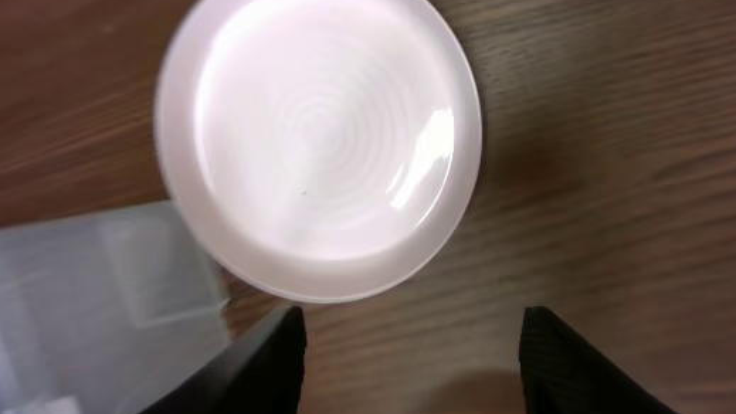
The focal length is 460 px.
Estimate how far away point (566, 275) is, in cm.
24.5
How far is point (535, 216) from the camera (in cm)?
24.4
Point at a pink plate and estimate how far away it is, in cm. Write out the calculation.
Position in the image: (319, 124)
Edge pixels: (172, 199), (464, 53)
Apparent span = √((464 − 172)² + (199 − 53)²) = 326 px
True span ≈ 19.1 cm
Depth = focal length × true span ÷ apparent span = 460 × 19.1 ÷ 326 = 27.0 cm
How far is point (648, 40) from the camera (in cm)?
22.2
